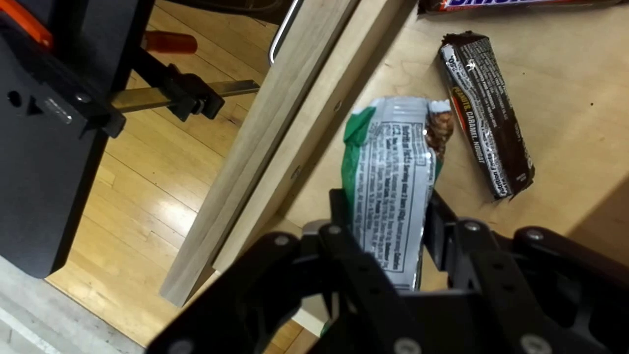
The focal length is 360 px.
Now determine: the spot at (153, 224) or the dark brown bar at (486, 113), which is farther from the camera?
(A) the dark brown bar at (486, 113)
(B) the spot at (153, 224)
(B)
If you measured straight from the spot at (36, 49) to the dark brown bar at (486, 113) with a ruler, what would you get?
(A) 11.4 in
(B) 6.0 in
(A)
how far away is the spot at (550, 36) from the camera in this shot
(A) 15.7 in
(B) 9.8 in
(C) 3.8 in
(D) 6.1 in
(B)
